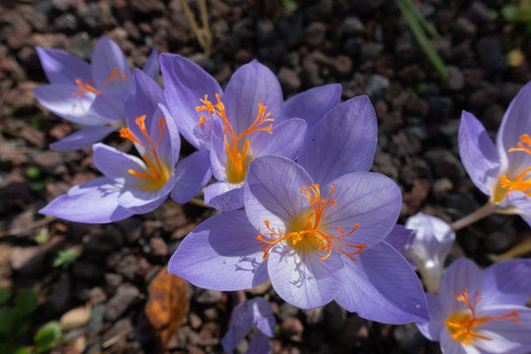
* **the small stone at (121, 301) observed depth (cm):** 18.8
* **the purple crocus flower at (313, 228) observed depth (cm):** 13.3
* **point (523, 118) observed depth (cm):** 15.4
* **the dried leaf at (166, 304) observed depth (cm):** 17.8
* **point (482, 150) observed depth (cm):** 15.4
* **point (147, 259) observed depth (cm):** 19.7
